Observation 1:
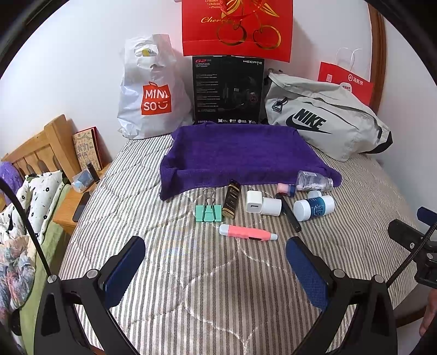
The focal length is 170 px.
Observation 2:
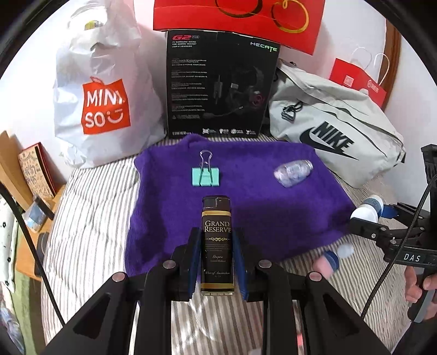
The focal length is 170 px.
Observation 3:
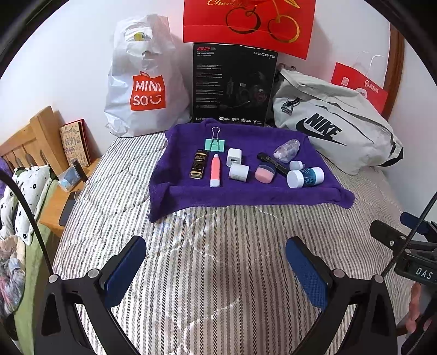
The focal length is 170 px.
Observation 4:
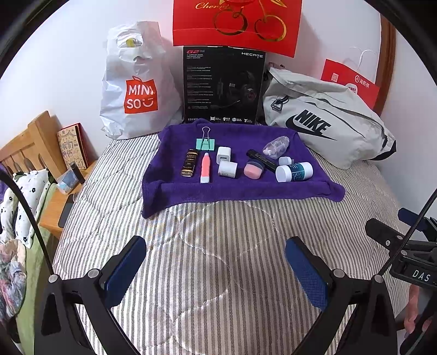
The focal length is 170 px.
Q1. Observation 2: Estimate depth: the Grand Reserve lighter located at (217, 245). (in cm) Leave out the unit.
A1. 11.1

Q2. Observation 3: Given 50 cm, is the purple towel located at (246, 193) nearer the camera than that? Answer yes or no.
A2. Yes.

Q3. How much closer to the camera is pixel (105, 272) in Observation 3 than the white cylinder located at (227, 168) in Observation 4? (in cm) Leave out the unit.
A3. 23.5

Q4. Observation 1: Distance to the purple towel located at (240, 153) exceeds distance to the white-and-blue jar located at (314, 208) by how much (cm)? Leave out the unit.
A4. 15.5

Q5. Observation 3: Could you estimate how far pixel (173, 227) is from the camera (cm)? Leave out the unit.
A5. 24.2

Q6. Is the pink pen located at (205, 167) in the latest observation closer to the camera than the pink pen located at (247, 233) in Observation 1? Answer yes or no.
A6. No.

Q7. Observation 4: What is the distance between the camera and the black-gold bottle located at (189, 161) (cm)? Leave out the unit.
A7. 32.9

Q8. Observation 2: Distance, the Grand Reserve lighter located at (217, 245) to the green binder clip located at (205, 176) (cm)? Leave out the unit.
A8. 15.8

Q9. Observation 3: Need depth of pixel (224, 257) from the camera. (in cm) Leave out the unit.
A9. 21.5

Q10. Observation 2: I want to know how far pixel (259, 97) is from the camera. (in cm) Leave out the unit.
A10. 30.0

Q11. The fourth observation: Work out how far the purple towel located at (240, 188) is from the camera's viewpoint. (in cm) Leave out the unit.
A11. 26.3

